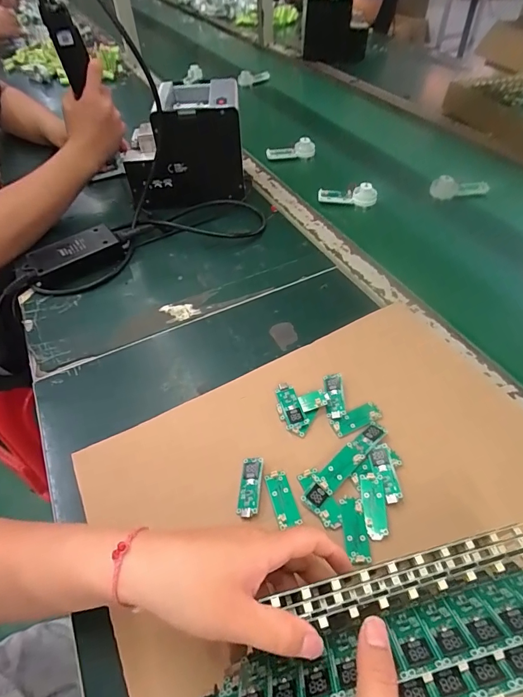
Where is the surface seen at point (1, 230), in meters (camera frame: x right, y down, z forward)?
(-0.366, -0.166, 0.557)

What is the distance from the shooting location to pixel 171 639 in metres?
0.280

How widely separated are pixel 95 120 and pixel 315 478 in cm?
59.0

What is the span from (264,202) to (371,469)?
18.28 inches

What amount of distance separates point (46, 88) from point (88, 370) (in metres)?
0.965

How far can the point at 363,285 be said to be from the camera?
0.513m

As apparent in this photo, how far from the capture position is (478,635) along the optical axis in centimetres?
21.2

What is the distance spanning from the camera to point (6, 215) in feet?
1.820

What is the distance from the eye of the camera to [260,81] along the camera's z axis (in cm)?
105.5

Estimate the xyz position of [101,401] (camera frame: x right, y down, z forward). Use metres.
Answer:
(-0.167, 0.055, 0.412)

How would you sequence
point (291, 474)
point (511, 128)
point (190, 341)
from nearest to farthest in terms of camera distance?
point (291, 474), point (190, 341), point (511, 128)

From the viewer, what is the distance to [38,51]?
113.8 centimetres

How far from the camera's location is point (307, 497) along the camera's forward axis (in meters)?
0.331

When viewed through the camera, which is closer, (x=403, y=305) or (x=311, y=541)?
(x=311, y=541)

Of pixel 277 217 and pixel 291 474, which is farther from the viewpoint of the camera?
pixel 277 217

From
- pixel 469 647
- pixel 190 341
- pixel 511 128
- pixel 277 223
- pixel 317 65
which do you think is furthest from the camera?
pixel 317 65

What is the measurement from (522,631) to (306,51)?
1.390 meters

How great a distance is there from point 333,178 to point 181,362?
0.566m

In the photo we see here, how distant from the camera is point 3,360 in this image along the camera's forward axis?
72.9 centimetres

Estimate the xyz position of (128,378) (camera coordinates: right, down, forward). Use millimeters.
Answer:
(-146, 33, 432)

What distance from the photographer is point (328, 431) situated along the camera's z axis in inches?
14.78

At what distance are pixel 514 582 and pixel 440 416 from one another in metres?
0.173
